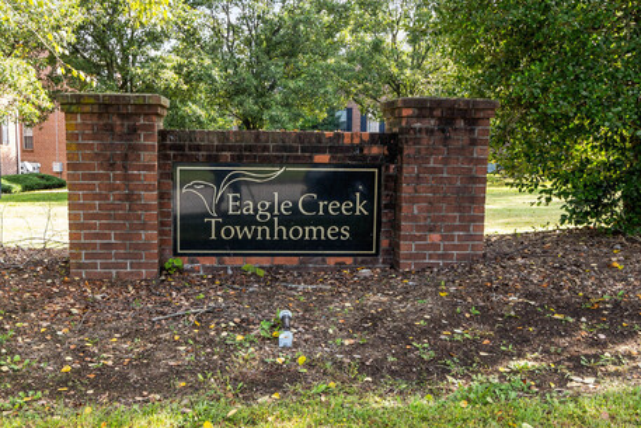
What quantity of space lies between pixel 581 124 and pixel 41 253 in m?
5.94

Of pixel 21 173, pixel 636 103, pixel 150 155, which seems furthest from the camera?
pixel 21 173

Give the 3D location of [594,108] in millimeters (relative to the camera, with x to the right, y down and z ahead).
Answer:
(2709, -1052, 5864)

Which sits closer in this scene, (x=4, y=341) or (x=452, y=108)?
(x=4, y=341)

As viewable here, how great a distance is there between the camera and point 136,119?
4880mm

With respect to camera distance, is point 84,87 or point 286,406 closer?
point 286,406

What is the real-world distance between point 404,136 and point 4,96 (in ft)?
48.6

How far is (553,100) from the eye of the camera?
6098 mm

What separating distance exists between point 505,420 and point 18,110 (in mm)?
16134

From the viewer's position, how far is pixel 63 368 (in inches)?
137

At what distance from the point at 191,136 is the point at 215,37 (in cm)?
1781

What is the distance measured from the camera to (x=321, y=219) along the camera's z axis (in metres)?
5.50

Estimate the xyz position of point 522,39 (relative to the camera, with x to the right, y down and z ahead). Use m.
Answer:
(2.28, -1.98, 6.59)

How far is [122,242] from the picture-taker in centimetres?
498

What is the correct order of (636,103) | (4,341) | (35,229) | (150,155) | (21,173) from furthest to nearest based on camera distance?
(21,173) > (35,229) > (636,103) > (150,155) > (4,341)

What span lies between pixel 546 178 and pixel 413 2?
19.3 meters

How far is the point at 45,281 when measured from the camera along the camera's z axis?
4885 mm

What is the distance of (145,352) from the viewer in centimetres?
375

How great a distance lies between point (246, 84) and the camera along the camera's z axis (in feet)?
67.4

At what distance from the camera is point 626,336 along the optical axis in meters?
4.20

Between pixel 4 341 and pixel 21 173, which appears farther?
pixel 21 173

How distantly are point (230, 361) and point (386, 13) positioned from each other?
23556mm

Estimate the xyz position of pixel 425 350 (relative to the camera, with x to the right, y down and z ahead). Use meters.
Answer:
(0.70, 0.91, 3.92)
